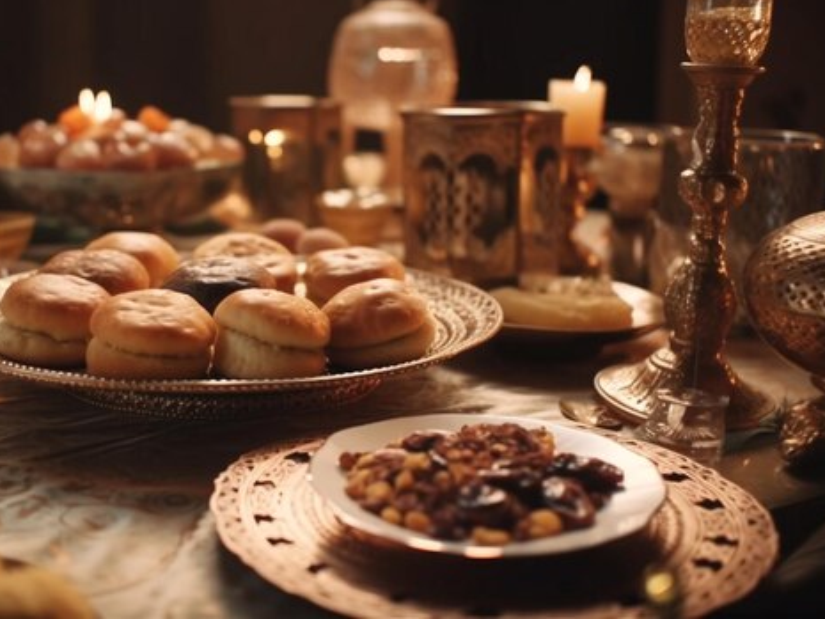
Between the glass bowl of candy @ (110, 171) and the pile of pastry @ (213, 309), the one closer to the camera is the pile of pastry.
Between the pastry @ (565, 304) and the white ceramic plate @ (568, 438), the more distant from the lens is the pastry.
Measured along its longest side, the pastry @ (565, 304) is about 10 cm.
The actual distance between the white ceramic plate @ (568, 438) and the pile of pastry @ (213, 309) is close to 27 cm.
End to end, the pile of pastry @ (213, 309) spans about 27 cm.
